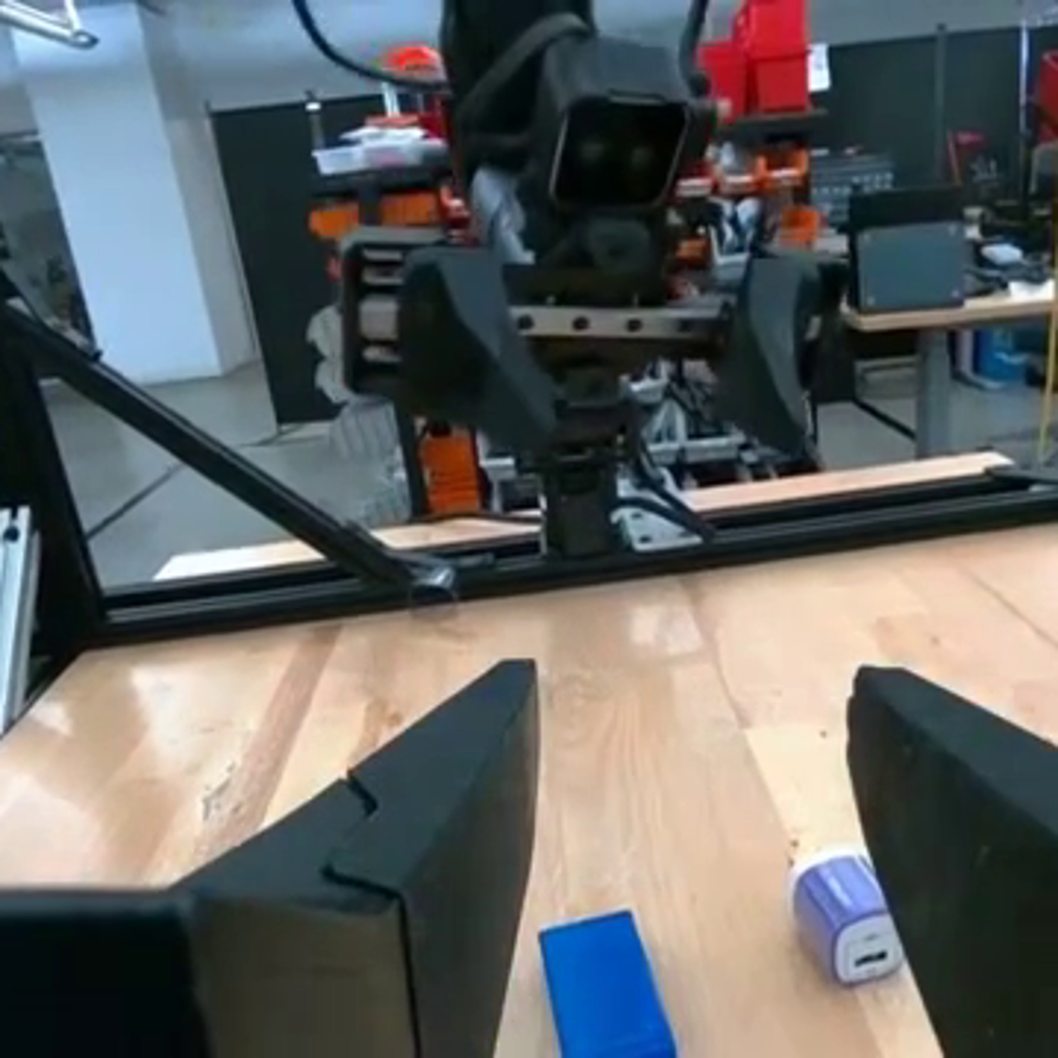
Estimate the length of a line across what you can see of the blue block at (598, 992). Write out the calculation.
Real size ≈ 3.5 cm
Endpoints: (551, 1003), (655, 981)
Size in pixels = √((655 - 551)² + (1003 - 981)²) = 106 px
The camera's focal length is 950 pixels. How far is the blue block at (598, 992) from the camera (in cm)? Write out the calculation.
Depth = focal length × real size / size in pixels = 950 × 3.5 / 106 = 31.4 cm
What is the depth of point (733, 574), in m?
0.667
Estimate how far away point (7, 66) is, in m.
4.562
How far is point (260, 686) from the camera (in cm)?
58.4
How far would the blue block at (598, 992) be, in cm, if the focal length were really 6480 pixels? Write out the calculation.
Depth = focal length × real size / size in pixels = 6480 × 3.5 / 106 = 214.0 cm
